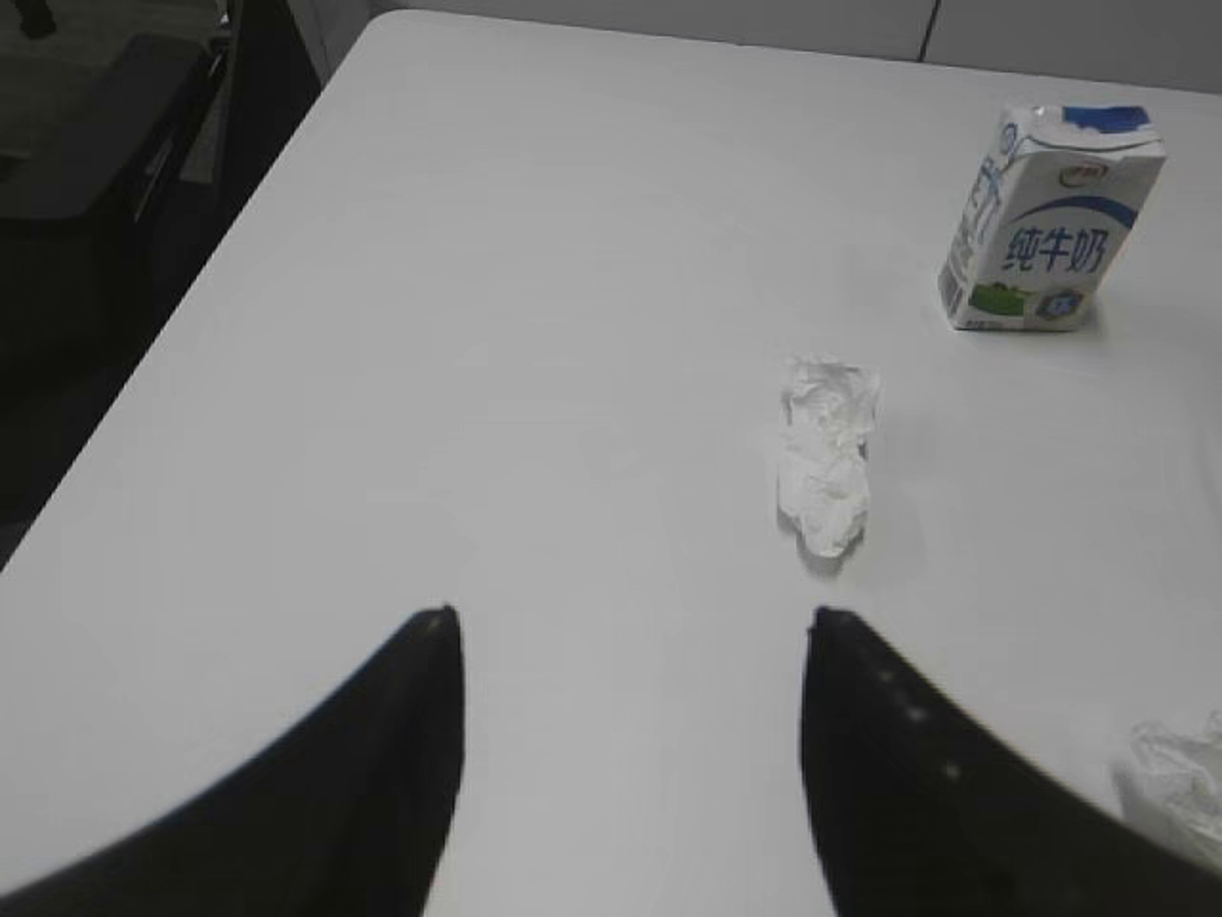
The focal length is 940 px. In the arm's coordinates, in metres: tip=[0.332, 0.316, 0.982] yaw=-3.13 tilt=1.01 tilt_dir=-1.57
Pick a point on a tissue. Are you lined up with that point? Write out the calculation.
Tissue: pixel (829, 392)
Spot straight below the gripper: below the image
Error right in the image ≈ 0.095 m
Error up in the image ≈ 0.212 m
Image right, in the arm's axes = (cos(yaw), sin(yaw)) = (cos(-3.13), sin(-3.13)) = (-1.000, -0.012)
Image up, in the arm's axes = (-sin(yaw), cos(yaw)) = (0.012, -1.000)
Move = error right × image right + error up × image up = 0.095 × (-1.000, -0.012) + 0.212 × (0.012, -1.000) = (-0.092, -0.213) m
Goal = tip + move = (0.332, 0.316) + (-0.092, -0.213) = (0.240, 0.103) m
Length of the move = √((-0.092)² + (-0.213)²) = 0.232 m
Lined up (within 0.02 m)? 0.232 ≥ 0.02, so no
